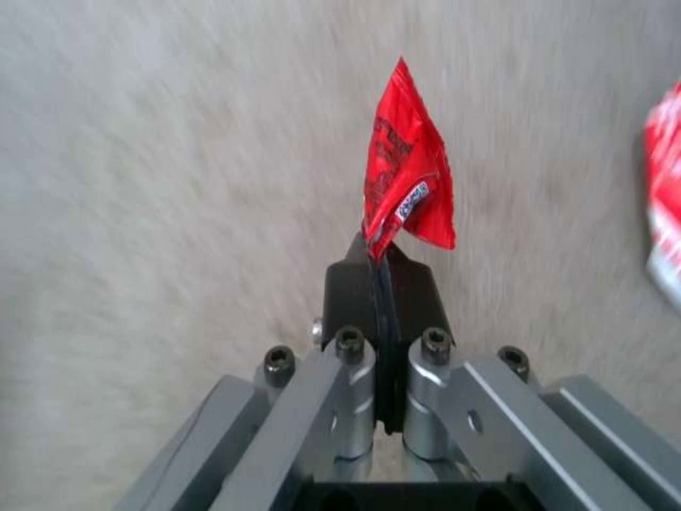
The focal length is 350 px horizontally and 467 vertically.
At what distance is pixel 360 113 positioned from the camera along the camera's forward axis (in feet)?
0.925

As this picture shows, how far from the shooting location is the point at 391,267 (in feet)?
0.409

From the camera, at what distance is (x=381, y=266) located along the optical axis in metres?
0.128
